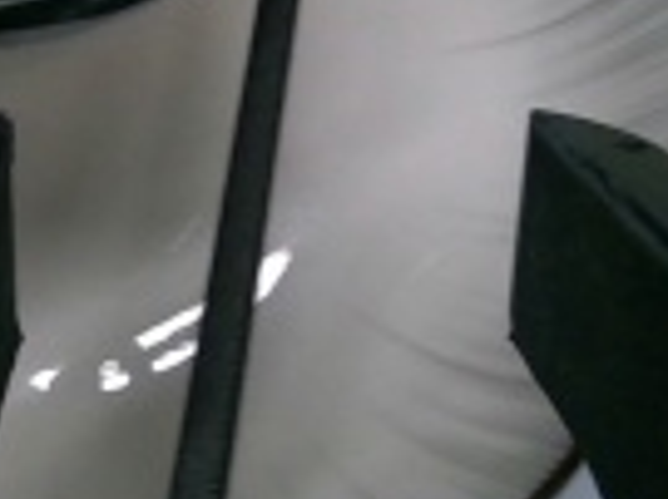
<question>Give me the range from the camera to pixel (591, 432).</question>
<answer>about 0.09 metres</answer>
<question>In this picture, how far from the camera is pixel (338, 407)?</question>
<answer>about 0.13 metres</answer>
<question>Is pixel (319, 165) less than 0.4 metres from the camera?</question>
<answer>yep</answer>
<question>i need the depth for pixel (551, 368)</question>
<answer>about 0.10 metres</answer>
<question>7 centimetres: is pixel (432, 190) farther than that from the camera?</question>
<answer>yep</answer>
